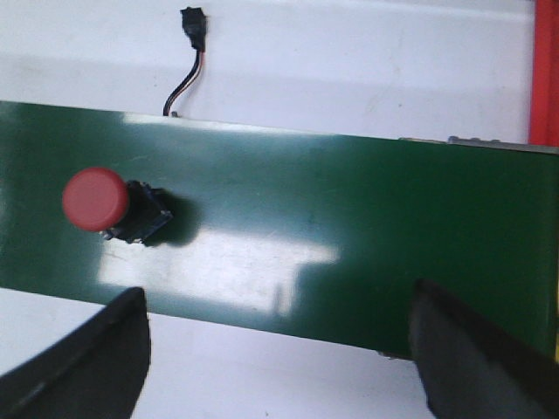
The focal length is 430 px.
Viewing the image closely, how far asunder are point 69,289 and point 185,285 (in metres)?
0.087

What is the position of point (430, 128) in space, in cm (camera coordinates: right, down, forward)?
(13.3, -6.1, 37.4)

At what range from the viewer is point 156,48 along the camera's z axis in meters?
0.419

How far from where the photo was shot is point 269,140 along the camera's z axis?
316 millimetres

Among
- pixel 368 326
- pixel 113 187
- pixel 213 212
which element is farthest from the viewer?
pixel 213 212

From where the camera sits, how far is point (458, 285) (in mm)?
286

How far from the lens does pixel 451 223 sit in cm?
29.3

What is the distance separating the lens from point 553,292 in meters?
0.280

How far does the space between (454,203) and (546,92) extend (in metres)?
0.133

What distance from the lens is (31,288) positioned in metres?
0.319

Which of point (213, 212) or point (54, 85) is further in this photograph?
point (54, 85)

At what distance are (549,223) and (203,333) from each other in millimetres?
274

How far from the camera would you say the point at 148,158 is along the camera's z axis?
1.064 feet

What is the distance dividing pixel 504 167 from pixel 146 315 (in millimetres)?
268

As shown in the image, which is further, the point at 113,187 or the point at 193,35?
the point at 193,35

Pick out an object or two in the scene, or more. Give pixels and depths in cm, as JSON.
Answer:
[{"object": "white table", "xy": [349, 62], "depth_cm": 39.3}, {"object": "red button", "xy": [96, 201], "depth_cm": 23.6}]

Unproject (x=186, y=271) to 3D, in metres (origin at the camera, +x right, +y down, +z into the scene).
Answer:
(-0.065, 0.051, 0.308)

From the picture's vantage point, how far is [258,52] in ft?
1.330
